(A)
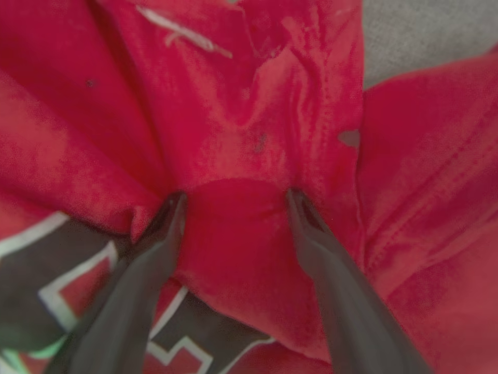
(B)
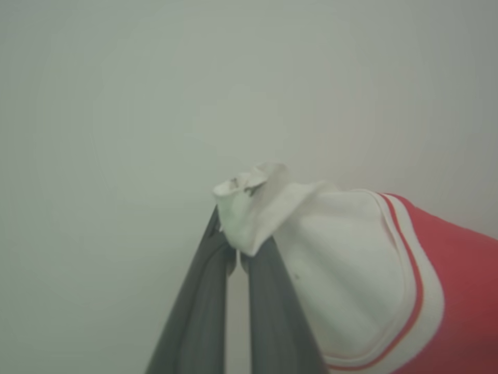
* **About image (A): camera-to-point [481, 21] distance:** 9 centimetres
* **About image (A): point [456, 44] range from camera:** 9 centimetres
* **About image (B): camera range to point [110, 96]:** 20 centimetres
